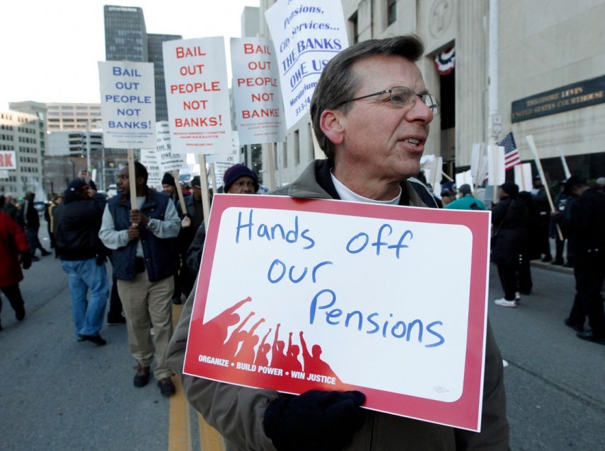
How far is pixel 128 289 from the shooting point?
13.8ft

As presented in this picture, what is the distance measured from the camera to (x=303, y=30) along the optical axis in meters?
3.98

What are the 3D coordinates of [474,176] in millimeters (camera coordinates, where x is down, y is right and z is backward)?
(-1227, 4277, -11237)

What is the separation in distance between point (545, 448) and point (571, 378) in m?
1.44

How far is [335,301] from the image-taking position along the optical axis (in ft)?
3.96

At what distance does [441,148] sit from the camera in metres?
22.5

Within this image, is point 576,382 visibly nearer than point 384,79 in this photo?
No

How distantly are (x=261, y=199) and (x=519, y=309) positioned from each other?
6.34m

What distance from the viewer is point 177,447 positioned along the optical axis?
10.5 ft

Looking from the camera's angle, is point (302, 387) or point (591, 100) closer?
point (302, 387)

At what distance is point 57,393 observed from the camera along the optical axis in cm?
410

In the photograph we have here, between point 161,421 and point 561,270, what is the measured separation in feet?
28.7

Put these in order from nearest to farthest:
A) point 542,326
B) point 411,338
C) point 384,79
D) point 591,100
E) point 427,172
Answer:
point 411,338 < point 384,79 < point 542,326 < point 591,100 < point 427,172

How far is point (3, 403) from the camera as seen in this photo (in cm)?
391

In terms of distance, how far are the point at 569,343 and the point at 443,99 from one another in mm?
20111

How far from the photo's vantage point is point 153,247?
4206 mm

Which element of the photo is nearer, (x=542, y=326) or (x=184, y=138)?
(x=184, y=138)

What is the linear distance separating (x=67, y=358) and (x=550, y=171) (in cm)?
1271

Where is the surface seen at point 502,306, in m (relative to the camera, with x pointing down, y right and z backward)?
(1.21, 3.01, -6.81)

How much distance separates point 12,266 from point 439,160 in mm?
10285

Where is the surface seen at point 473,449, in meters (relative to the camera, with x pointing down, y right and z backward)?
(0.69, 0.52, -1.39)

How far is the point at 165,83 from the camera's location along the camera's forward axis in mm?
4241

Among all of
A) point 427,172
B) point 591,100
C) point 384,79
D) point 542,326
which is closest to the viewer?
point 384,79
